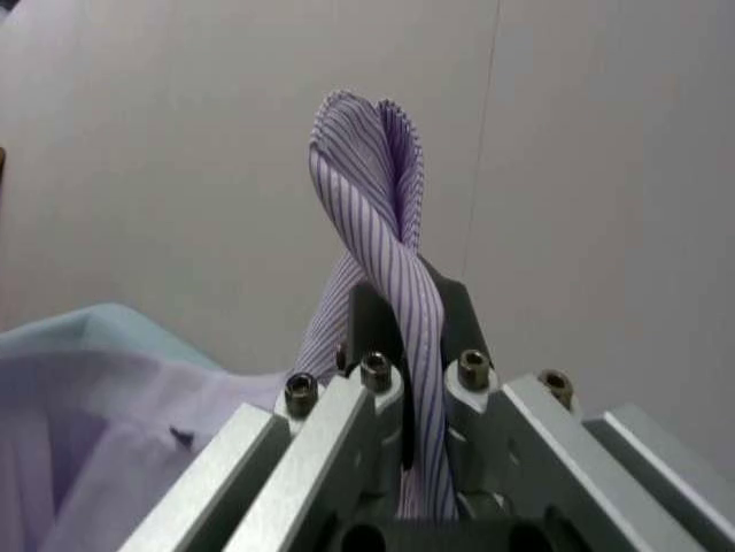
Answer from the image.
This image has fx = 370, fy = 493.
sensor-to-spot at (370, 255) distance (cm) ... 11.5
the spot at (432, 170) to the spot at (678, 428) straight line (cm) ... 35.2
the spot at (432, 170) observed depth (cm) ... 50.9
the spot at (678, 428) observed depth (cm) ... 39.3
